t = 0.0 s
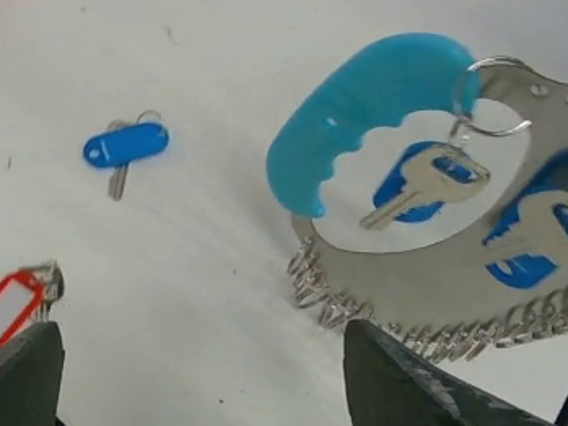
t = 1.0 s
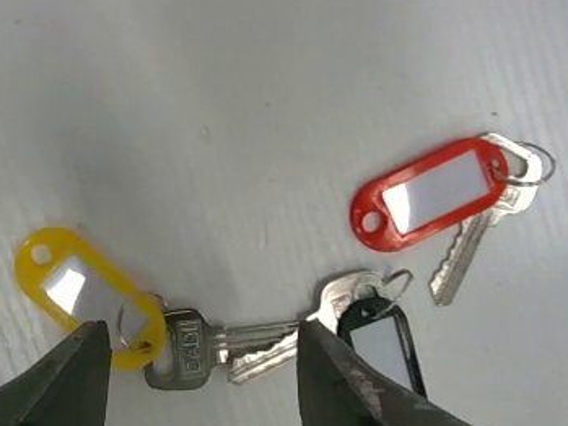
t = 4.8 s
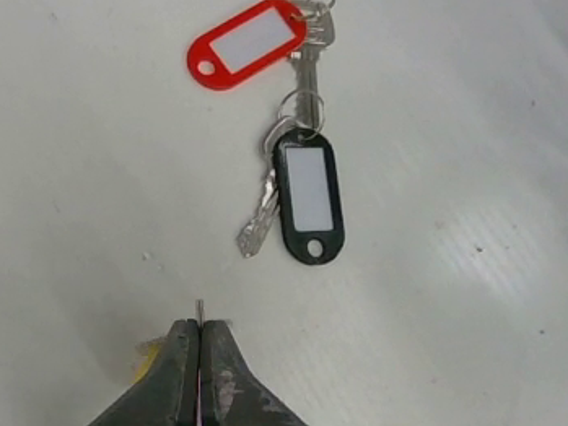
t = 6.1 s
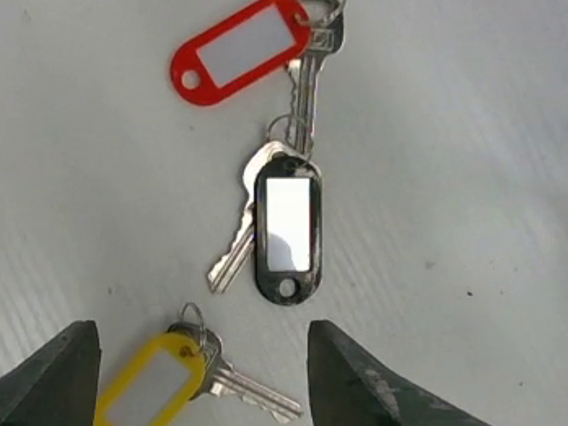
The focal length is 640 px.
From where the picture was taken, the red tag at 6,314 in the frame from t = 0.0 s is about 28.5 cm away.
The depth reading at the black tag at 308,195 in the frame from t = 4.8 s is 22.1 cm.
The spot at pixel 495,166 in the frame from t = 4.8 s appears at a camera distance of 25.0 cm.
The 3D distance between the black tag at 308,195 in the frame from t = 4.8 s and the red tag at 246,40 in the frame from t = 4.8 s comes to 6.1 cm.
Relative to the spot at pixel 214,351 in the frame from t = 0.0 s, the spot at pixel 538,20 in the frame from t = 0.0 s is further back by 18.9 cm.
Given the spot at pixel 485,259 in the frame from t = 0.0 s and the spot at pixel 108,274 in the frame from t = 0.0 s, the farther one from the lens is the spot at pixel 108,274 in the frame from t = 0.0 s.
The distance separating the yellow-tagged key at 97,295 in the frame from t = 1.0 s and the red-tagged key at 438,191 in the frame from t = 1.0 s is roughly 10.3 cm.
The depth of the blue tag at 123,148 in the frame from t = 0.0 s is 34.8 cm.
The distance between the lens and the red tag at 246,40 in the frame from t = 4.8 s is 23.2 cm.
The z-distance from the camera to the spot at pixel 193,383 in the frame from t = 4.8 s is 10.1 cm.
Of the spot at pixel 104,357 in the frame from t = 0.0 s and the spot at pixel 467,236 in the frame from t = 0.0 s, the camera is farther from the spot at pixel 104,357 in the frame from t = 0.0 s.
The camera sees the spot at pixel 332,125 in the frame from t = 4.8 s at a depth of 23.4 cm.
